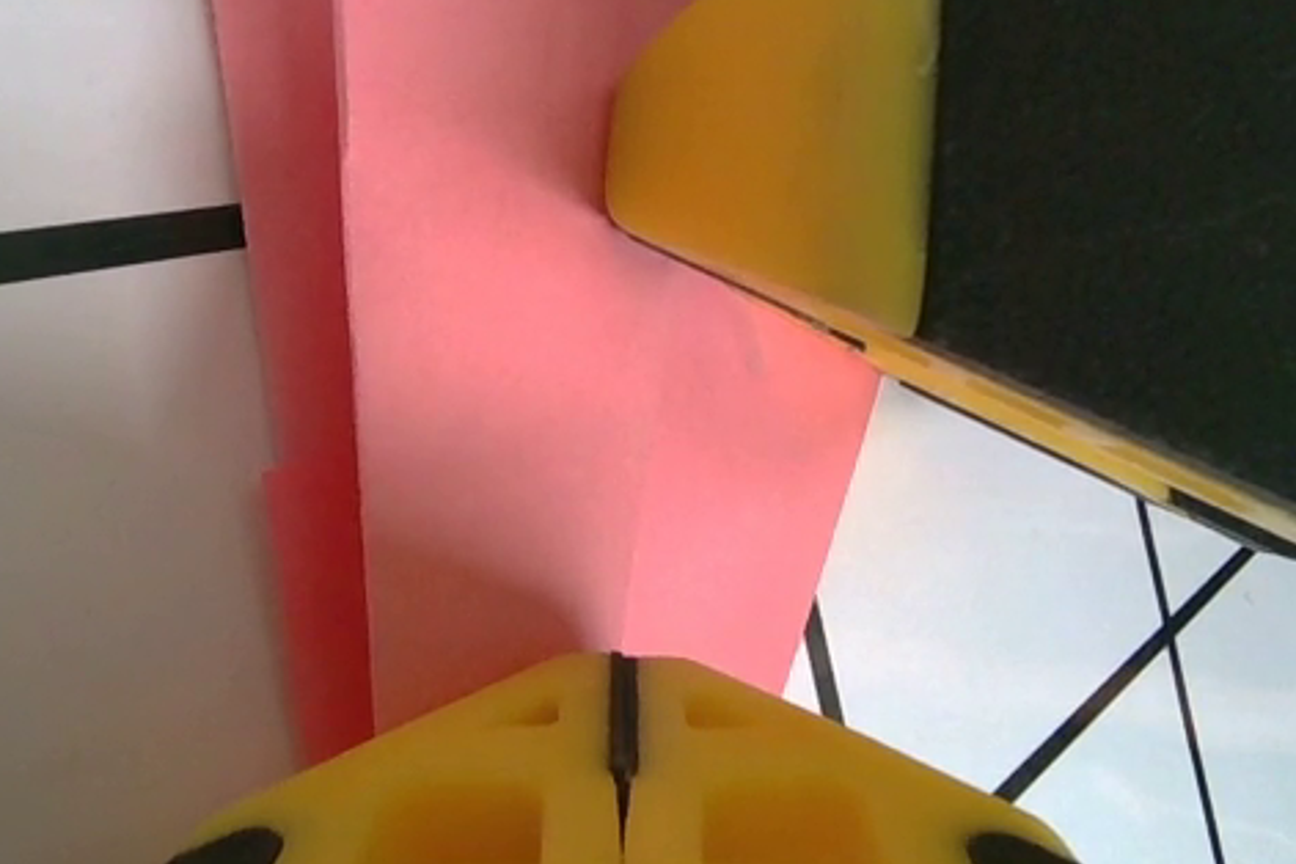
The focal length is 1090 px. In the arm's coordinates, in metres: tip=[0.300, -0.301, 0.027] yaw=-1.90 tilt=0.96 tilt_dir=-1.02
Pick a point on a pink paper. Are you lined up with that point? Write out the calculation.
Pink paper: at (659, 438)
Where the gripper would land, going straight down: (497, 691)
Error right in the image ~ 0.018 m
Error up in the image ~ 0.026 m
Image right, in the arm's axes = (cos(yaw), sin(yaw)) = (cos(-1.90), sin(-1.90)) = (-0.323, -0.946)
Image up, in the arm's axes = (-sin(yaw), cos(yaw)) = (0.946, -0.323)
Move = error right * image right + error up * image up = 0.018 * (-0.323, -0.946) + 0.026 * (0.946, -0.323) = (0.019, -0.025) m
Goal = tip + move = (0.300, -0.301) + (0.019, -0.025) = (0.319, -0.326) m
Length of the move = sqrt(0.019**2 + (-0.025)**2) = 0.031 m
Lined up (within 0.02 m)? 0.031 >= 0.02, so no
